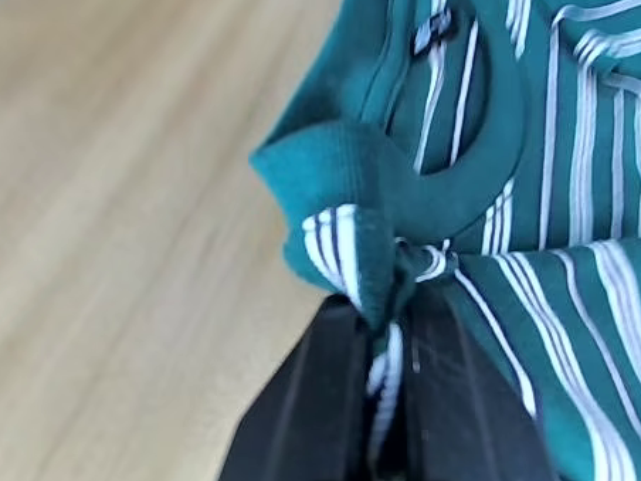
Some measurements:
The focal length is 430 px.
The image puts the cloth at (368, 253) at a depth of 7.7 cm.
Of the two, the spot at (372, 222) and the spot at (430, 78), the farther is the spot at (430, 78).
In the comparison between the spot at (492, 92) and the spot at (464, 200), the closer to the camera is the spot at (464, 200).
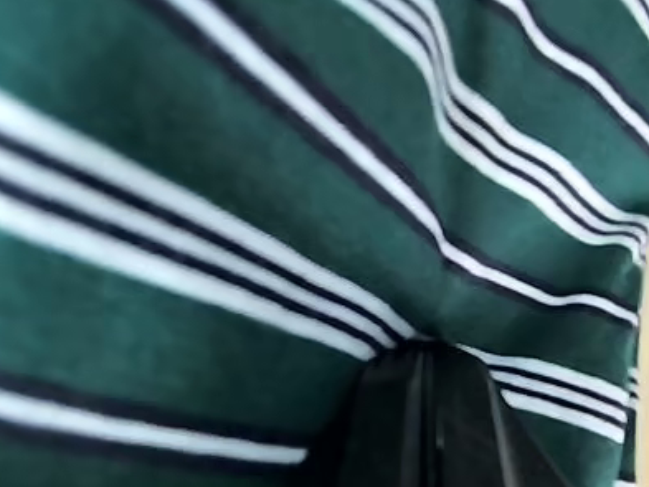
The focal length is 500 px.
The image puts the cloth at (172, 142) at a depth of 6.6 cm.
Of the two, the spot at (537, 215) and the spot at (378, 278), the farther is the spot at (537, 215).
In the comparison between the spot at (529, 261) and the spot at (159, 154), the closer to the camera is the spot at (159, 154).
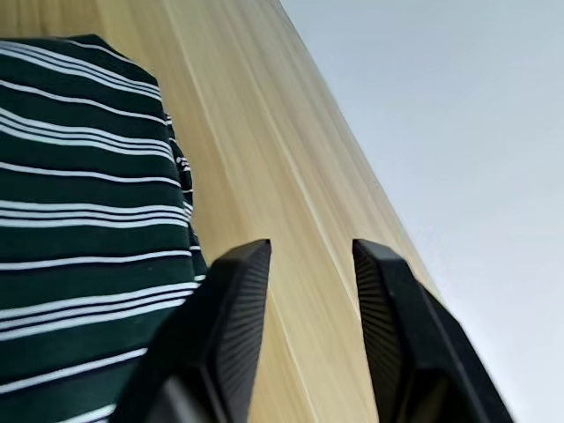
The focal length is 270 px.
The image puts the striped T-shirt at (79, 229) at a depth of 13.9 cm.
Of the two, the spot at (132, 297) and the spot at (125, 399), the farther is the spot at (132, 297).
In the comparison between the spot at (53, 258) and the spot at (206, 257), the closer to the camera is the spot at (53, 258).
